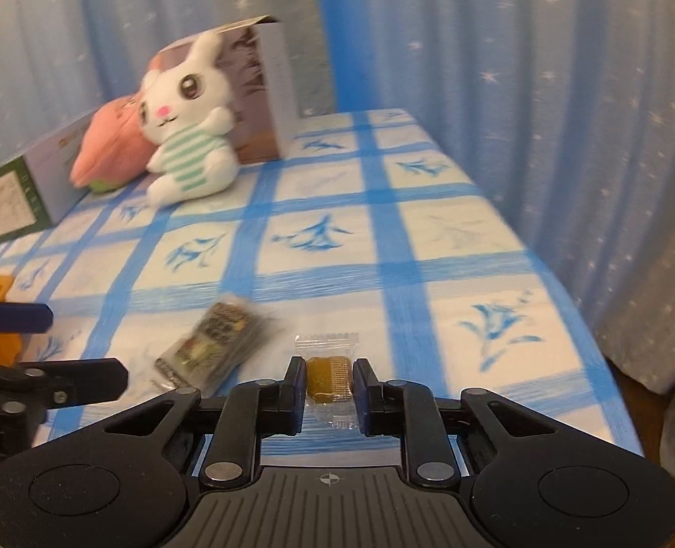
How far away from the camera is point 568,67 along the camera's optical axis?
0.407 m

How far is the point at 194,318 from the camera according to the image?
0.814 feet

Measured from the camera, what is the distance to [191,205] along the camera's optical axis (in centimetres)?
37.9

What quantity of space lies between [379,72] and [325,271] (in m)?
0.465

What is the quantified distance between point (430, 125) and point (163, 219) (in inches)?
18.15

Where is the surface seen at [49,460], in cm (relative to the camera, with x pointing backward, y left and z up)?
(-4.6, 5.5, -3.6)

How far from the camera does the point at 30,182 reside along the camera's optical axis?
1.211 feet

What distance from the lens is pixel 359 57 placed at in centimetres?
55.3

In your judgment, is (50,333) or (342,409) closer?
(342,409)

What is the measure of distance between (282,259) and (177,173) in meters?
0.181

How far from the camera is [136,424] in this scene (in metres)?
0.070

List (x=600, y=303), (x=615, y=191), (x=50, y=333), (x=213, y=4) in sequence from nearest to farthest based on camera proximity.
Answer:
(x=50, y=333)
(x=213, y=4)
(x=615, y=191)
(x=600, y=303)

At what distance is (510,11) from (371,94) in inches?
11.60

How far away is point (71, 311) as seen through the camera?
27.2 cm

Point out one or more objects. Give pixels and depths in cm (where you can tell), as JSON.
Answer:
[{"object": "dark printed snack packet", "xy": [214, 342], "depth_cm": 20.6}, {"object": "blue checked tablecloth", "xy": [427, 246], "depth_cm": 27.5}, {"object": "clear wrapper", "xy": [330, 376]}]

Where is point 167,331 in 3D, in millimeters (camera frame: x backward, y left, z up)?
(-241, 124, -42)

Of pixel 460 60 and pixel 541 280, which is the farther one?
pixel 460 60

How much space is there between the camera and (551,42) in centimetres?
39.6
